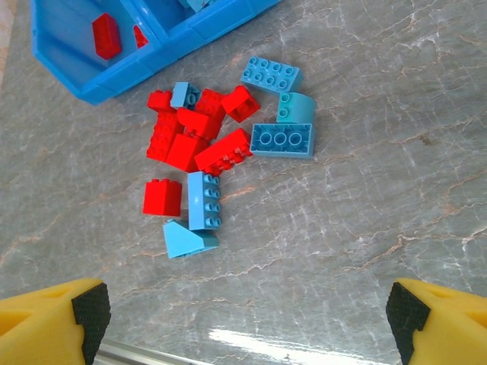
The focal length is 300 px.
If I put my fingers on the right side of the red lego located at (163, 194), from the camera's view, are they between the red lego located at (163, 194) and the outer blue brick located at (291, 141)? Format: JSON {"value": "yes"}
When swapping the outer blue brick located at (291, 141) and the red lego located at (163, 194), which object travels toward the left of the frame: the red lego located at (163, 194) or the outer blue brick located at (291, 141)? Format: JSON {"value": "the outer blue brick"}
